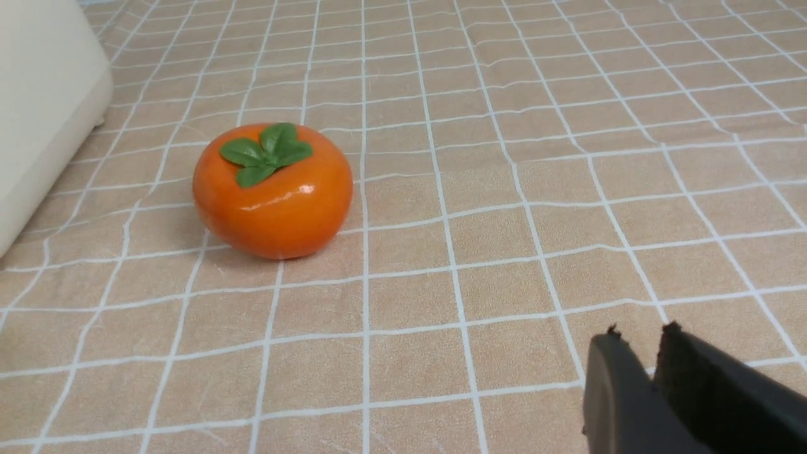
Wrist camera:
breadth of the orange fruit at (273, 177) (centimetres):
8.4
